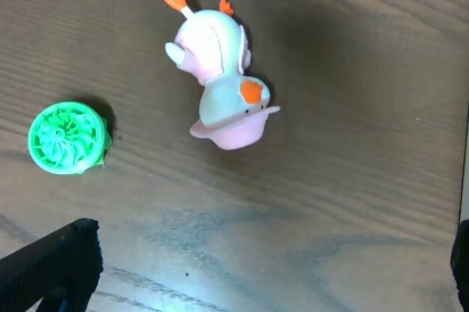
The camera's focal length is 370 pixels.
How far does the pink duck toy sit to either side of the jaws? The lateral move that lines the hand up with the pink duck toy is 1.4 inches left.
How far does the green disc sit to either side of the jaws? The lateral move that lines the hand up with the green disc is 5.6 inches left.
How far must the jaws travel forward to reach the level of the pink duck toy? Measured along the approach axis, the fingertips are short of the pink duck toy by 6.4 inches.
